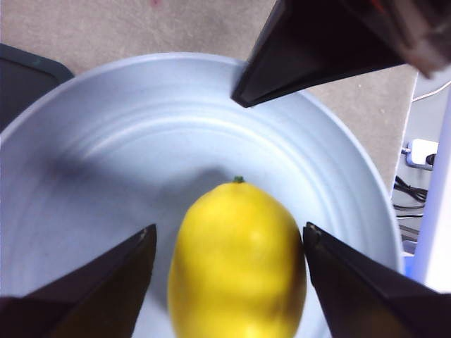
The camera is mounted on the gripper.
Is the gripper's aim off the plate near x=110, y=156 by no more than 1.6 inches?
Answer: no
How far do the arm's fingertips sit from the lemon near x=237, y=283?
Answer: 1 inch
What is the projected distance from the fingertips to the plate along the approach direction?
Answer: 2 inches
